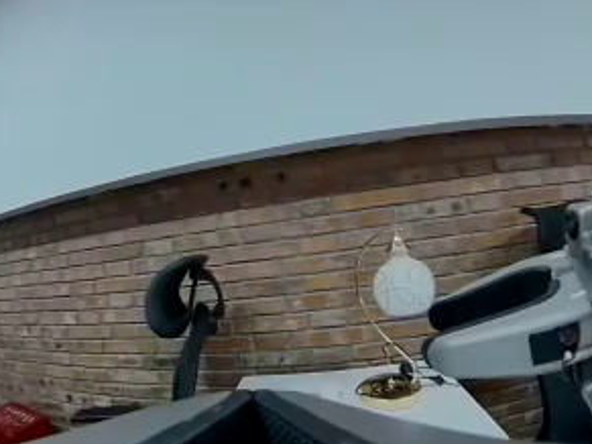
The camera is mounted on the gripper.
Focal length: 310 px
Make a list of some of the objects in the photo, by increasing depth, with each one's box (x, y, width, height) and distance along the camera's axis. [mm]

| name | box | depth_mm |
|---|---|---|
| white round desk lamp | [354, 230, 81, 171] | 582 |
| black office chair | [71, 255, 155, 171] | 627 |

